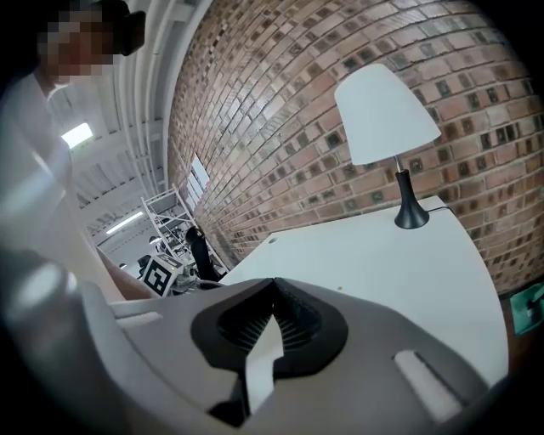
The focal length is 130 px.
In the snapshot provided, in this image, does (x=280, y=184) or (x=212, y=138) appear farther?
(x=212, y=138)

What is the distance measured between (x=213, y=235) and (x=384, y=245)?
191.9 cm

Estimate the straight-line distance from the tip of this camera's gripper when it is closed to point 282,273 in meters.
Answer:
0.308

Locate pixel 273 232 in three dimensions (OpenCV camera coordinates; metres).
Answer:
(-0.001, 0.112, 0.831)

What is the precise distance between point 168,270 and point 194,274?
0.078m

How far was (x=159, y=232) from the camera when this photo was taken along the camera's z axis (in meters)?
1.643

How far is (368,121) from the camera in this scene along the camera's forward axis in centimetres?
17.0

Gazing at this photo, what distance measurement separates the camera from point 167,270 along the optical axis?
0.592ft

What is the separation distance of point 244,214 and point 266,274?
60.0cm

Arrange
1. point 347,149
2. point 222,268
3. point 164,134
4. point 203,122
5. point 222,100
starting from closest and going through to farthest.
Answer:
point 347,149
point 222,100
point 203,122
point 164,134
point 222,268

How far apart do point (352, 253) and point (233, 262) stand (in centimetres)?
178.4

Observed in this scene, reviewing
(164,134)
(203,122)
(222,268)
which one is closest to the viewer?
(203,122)

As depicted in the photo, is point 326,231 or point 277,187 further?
point 277,187

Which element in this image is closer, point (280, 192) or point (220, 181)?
point (280, 192)

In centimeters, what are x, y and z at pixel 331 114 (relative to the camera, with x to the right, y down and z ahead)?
(19.0, -33.4, 33.7)

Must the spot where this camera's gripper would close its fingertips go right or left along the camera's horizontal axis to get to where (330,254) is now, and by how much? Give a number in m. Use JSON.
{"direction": "right", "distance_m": 0.171}

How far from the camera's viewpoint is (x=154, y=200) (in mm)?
1721

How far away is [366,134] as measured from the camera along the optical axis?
18.5cm

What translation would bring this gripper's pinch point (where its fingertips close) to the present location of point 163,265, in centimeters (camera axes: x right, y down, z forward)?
(-19.2, 3.8, 7.5)

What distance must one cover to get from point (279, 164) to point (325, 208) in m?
0.284

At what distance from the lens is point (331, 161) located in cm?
42.0

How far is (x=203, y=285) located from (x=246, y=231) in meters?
0.819

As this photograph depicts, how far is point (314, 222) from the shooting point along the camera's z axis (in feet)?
1.945

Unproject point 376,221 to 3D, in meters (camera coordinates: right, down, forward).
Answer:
(0.325, 0.019, 0.341)

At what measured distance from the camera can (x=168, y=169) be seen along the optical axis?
1916 mm

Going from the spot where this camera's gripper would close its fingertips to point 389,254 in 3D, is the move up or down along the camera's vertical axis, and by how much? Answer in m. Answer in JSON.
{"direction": "down", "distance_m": 0.033}

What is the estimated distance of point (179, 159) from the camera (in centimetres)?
131.9
